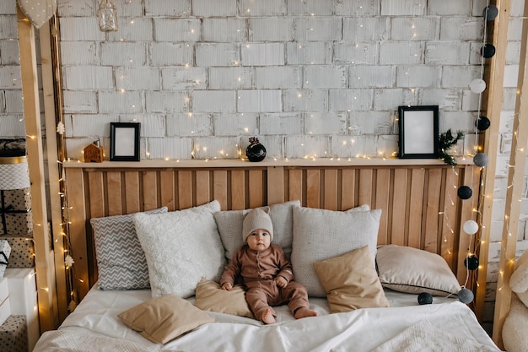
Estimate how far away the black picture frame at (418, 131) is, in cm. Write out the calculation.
Opposite edges: (418, 105), (418, 158)
Actual span: about 30.7 cm
Span in pixels = 158 - 105 = 53 px
Focal length: about 470 px
Depth = focal length * actual span / span in pixels = 470 * 30.7 / 53 = 272.2 cm
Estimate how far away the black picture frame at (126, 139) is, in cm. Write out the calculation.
Opposite edges: (124, 122), (124, 161)
Actual span: about 22.6 cm
Span in pixels = 161 - 122 = 39 px
Depth = focal length * actual span / span in pixels = 470 * 22.6 / 39 = 272.4 cm
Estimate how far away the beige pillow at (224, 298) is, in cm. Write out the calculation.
Opposite edges: (193, 304), (253, 315)
Actual span: about 29.7 cm
Span in pixels = sqrt((253 - 193)^2 + (315 - 304)^2) = 61 px
Depth = focal length * actual span / span in pixels = 470 * 29.7 / 61 = 228.8 cm
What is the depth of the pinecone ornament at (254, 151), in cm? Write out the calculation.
Opposite edges: (254, 136), (254, 162)
Actual span: about 14.5 cm
Span in pixels = 162 - 136 = 26 px
Depth = focal length * actual span / span in pixels = 470 * 14.5 / 26 = 262.1 cm
